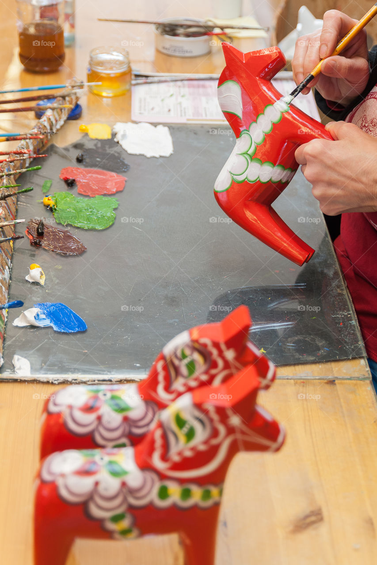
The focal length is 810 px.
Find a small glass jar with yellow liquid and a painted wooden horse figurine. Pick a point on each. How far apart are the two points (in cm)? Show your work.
Small glass jar with yellow liquid: pixel (109, 71), depth: about 107.4 cm
Painted wooden horse figurine: pixel (153, 392), depth: about 62.1 cm
Difference in the image plane: about 37.2 cm
Depth difference = 107.4 - 62.1 = 45.3 cm
Distance = sqrt(difference in the image plane^2 + depth difference^2) = sqrt(37.2^2 + 45.3^2) = 58.6 cm
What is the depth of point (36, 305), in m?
0.788
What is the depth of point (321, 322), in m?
0.801
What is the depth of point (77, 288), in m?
0.810
